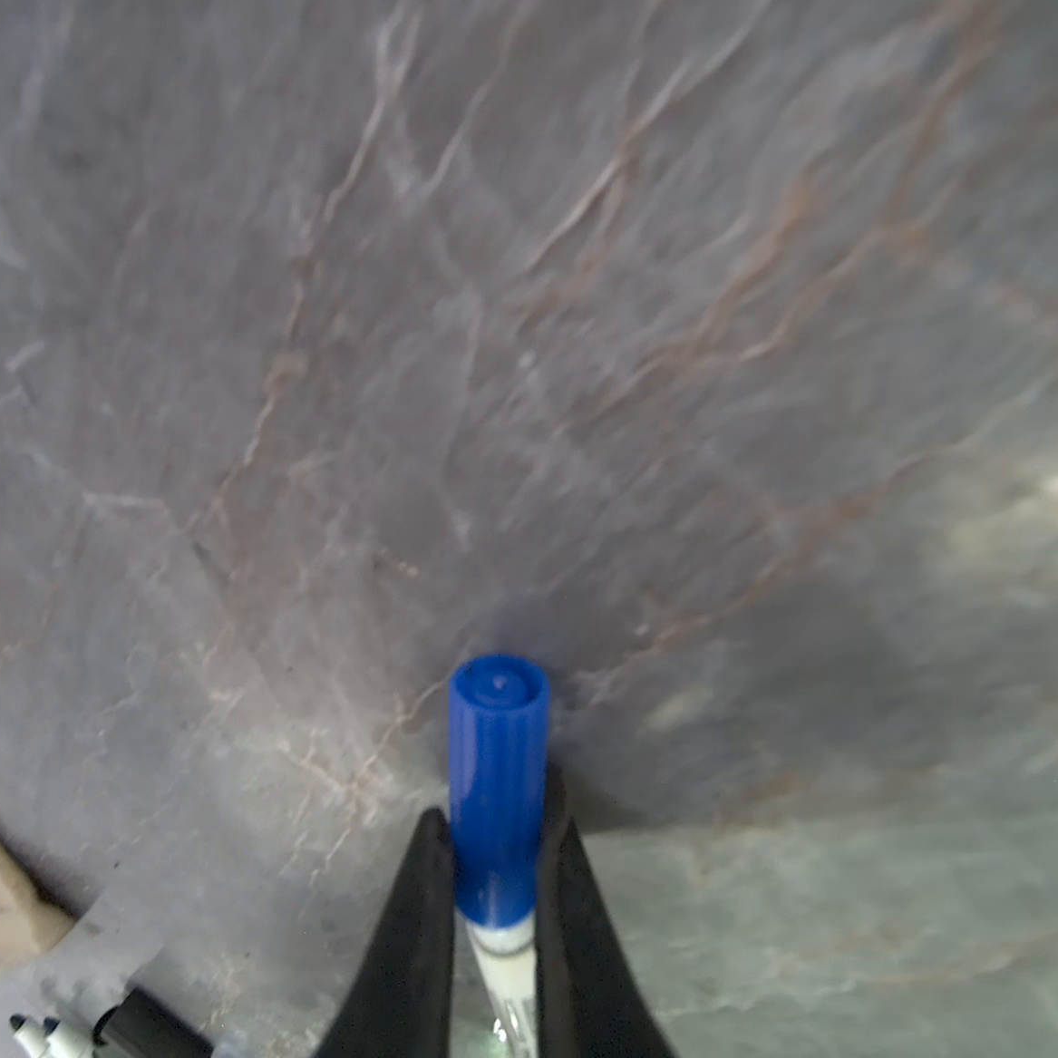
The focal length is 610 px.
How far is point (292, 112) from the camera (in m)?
0.065
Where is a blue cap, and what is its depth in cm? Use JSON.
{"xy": [500, 693], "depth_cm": 7.8}
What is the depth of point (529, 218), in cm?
6.1
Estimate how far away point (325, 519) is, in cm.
8.8
